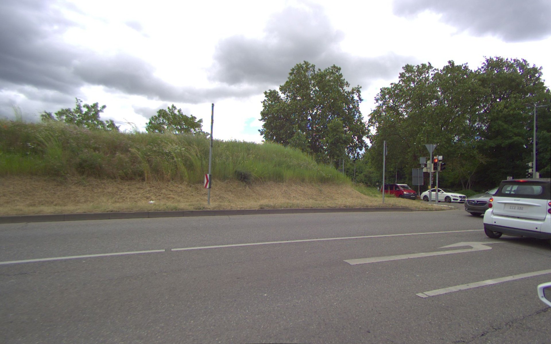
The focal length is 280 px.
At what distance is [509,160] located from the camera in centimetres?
3841

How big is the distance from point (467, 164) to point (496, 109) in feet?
31.9

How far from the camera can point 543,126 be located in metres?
37.6

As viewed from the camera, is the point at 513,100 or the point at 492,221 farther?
the point at 513,100

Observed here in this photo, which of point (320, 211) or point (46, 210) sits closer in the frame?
point (46, 210)

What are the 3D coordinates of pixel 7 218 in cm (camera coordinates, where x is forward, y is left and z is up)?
(679, 649, -102)

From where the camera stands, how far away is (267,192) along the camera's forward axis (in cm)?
1387

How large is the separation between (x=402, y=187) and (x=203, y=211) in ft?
97.6

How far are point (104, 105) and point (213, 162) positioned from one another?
2127 cm

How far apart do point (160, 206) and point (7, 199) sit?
4.45m

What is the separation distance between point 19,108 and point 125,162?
5.14 meters

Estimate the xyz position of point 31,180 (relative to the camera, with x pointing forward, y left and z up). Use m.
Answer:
(9.49, 8.25, -0.19)

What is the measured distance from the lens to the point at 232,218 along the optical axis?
849 cm

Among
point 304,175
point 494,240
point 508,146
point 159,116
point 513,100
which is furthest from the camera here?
point 508,146

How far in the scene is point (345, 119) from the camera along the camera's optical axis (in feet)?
129

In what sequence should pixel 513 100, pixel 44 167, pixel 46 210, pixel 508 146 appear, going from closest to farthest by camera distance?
1. pixel 46 210
2. pixel 44 167
3. pixel 513 100
4. pixel 508 146

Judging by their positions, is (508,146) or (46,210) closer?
(46,210)

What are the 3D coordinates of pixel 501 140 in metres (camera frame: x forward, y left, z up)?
(36.20, -28.67, 4.12)

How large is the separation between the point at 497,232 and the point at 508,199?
1.34m

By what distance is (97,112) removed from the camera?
29.5m

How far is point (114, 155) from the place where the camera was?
37.1 ft

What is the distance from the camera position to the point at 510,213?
6.78 meters

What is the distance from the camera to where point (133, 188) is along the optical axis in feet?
35.4
